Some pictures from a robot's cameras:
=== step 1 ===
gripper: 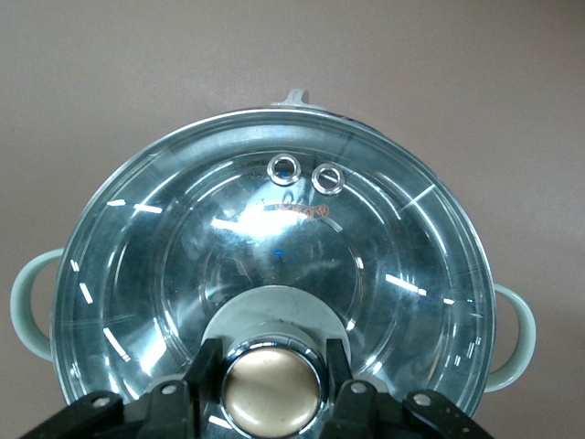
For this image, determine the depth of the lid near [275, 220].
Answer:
The depth is 7.4 in.
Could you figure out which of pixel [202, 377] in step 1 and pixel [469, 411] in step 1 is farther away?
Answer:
I think pixel [469, 411] in step 1.
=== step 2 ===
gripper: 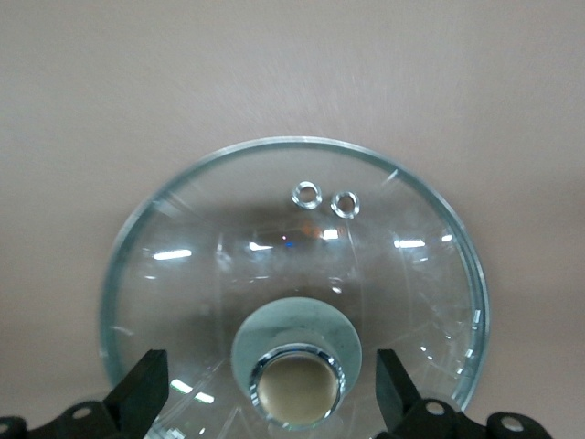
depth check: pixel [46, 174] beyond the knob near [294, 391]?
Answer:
yes
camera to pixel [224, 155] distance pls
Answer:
Roughly 8.2 in.
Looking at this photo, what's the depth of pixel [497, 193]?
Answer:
I'd estimate 8.4 in.
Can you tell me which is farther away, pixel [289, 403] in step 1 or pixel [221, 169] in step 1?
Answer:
Pixel [221, 169] in step 1 is the farther one.
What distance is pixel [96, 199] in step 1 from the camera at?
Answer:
Around 6.9 in.
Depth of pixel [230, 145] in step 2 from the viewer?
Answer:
Looks like 8.1 in.
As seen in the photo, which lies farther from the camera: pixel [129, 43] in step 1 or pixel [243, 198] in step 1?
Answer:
Pixel [129, 43] in step 1, it's more distant.
